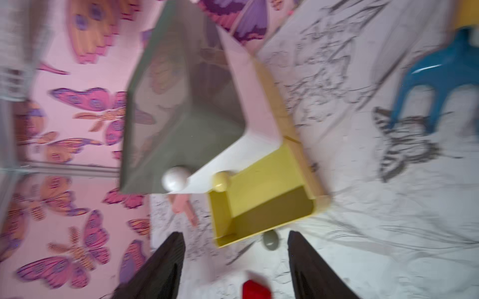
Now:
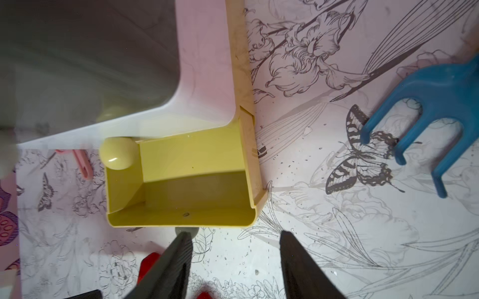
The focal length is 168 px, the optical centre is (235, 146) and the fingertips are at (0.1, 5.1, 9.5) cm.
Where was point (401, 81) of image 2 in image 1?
[404, 77]
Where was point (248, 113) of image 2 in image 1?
[295, 141]
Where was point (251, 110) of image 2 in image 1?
[297, 139]
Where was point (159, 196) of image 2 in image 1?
[245, 226]
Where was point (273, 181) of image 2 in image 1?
[332, 187]
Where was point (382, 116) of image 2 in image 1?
[402, 106]
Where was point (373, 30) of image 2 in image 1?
[366, 58]
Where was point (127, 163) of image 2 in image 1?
[226, 187]
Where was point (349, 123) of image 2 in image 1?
[377, 121]
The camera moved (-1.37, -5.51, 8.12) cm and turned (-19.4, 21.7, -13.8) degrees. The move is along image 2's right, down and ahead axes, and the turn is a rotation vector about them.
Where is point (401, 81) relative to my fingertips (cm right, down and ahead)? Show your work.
In image 1: (404, 77)
Lens distortion: small
With the camera's turn undone = (404, 77) rotated by (19.4, -21.7, 13.8) degrees = (337, 63)
Parallax in x = 337 - 401 = -64 px
Pixels from centre = 337 - 235 = 102 px
Depth = (focal length × move right - pixels from centre × move ahead) / parallax = (168 × (-1.37) - 102 × 8.12) / (-64) = (-230.16 - 828.24) / (-64) = -1058.4 / (-64) = 16.5 cm
Right of the camera ≈ 16.4 cm
Down from the camera ≈ -6.0 cm
Offset = (right, down, depth) - fingertips = (16.4, -6.0, 16.5) - (0.1, 5.1, 9.5) = (16.3, -11.1, 7.0) cm
Would closing now pinch that exact spot? no
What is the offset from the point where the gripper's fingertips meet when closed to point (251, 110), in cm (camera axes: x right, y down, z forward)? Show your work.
In image 1: (297, 139)
Lens distortion: small, but non-square pixels can throw off triangulation
Depth by eye ≈ 20.2 cm
Right of the camera ≈ 2.0 cm
Down from the camera ≈ -4.0 cm
Offset = (right, down, depth) - fingertips = (2.0, -4.0, 20.2) - (0.1, 5.1, 9.5) = (1.9, -9.1, 10.7) cm
Would closing now pinch that exact spot? no
